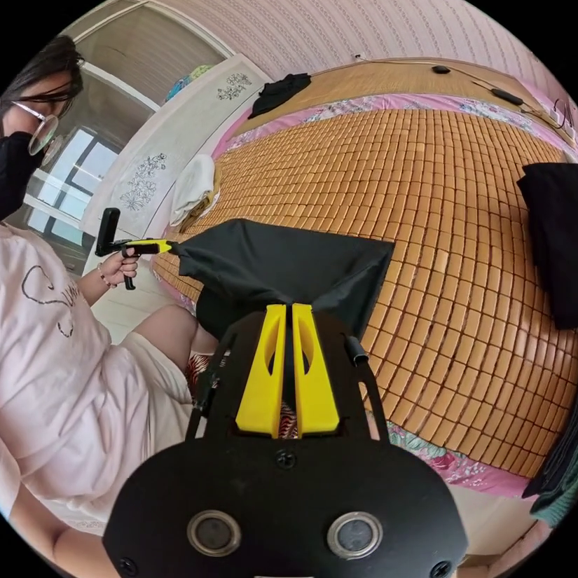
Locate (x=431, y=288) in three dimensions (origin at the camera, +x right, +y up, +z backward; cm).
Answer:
(24.4, 0.6, -28.5)

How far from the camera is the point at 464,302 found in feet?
0.810

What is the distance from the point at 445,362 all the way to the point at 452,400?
0.205 ft

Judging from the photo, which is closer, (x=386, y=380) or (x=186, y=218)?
(x=386, y=380)

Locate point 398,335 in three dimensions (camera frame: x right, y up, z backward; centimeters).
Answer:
(18.3, -7.4, -29.2)

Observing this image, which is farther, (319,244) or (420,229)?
(319,244)

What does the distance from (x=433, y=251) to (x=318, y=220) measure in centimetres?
27.9

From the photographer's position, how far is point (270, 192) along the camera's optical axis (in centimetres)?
64.0

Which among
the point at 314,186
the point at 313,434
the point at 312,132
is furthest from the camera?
the point at 312,132

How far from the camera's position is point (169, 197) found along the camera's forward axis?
120.3 centimetres

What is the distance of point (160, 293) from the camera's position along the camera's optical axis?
154.9 centimetres

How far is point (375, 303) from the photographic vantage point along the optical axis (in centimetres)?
33.0

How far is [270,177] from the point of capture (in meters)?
0.680

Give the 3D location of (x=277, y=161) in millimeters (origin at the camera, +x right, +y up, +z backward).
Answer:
(-47, 514, -707)

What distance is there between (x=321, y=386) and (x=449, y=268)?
348 mm

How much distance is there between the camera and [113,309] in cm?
127.7

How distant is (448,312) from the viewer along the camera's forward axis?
0.849 ft

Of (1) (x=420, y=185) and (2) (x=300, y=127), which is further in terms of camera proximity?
(2) (x=300, y=127)

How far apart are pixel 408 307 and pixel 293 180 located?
526mm

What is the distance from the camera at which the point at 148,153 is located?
986 mm

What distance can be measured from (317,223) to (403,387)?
401 mm

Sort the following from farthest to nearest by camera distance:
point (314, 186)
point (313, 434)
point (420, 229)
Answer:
point (314, 186) > point (420, 229) > point (313, 434)

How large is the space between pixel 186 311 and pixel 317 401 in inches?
29.12
